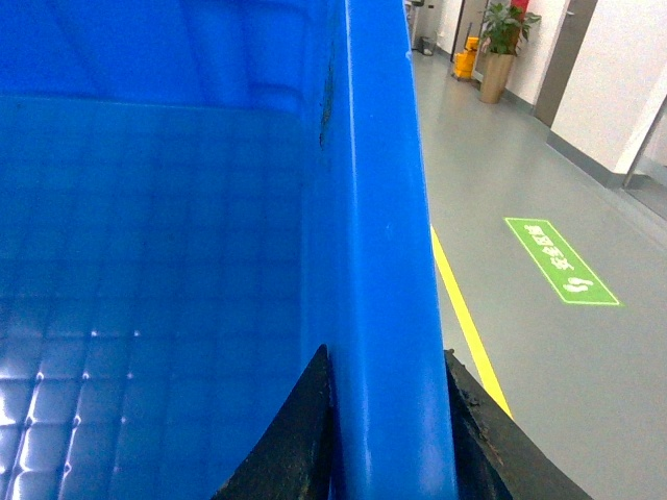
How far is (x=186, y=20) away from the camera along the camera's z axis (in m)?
0.203

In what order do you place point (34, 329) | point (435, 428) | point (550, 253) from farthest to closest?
1. point (550, 253)
2. point (34, 329)
3. point (435, 428)

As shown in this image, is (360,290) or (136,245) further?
(136,245)

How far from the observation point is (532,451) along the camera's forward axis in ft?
0.220

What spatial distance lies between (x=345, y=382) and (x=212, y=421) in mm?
158

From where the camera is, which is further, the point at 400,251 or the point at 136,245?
the point at 136,245

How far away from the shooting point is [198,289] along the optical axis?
228 mm

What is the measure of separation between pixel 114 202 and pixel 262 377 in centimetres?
13.4

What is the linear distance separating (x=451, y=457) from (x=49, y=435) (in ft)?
0.696

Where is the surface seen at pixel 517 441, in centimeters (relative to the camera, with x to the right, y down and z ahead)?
(2.8, 2.9, 6.7)

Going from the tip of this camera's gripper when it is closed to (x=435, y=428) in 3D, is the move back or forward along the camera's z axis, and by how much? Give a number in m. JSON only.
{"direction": "back", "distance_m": 0.035}

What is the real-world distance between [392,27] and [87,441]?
220 mm

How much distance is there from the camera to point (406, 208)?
78 mm

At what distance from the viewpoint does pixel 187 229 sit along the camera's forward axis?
0.784 ft

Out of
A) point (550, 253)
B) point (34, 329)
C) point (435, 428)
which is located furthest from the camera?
point (550, 253)

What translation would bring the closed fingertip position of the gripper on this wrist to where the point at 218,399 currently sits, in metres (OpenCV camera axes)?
(-0.071, 0.048, 0.108)

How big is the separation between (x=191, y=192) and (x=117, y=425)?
130 mm

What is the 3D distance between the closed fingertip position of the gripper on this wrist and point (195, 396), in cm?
14.3

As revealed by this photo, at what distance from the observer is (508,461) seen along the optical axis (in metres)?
0.064

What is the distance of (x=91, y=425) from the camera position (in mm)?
201

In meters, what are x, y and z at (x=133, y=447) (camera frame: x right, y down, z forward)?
(-0.099, 0.090, 0.198)

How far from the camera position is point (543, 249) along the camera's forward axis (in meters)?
2.031

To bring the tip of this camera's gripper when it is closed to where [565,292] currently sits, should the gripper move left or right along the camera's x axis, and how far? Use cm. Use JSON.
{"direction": "right", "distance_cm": 93.7}

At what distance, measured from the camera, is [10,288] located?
0.221 m

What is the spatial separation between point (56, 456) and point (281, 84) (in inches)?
8.80

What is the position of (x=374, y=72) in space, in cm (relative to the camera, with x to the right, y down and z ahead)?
(0.7, -4.0, 9.0)

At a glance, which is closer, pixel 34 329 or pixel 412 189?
pixel 412 189
